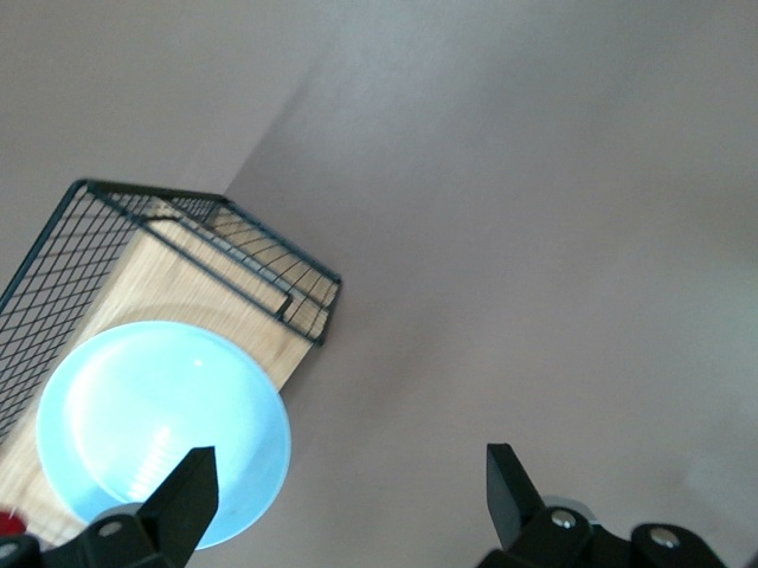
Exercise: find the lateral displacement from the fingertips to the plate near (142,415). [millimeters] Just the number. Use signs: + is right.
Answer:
-170
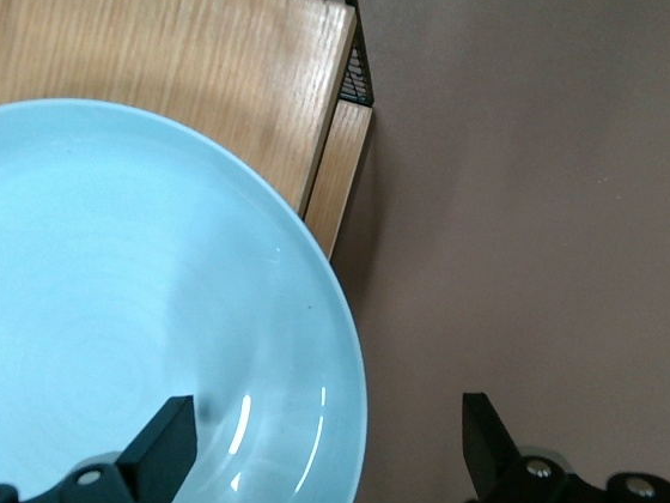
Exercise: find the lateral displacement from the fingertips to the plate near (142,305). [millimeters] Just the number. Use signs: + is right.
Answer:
-60
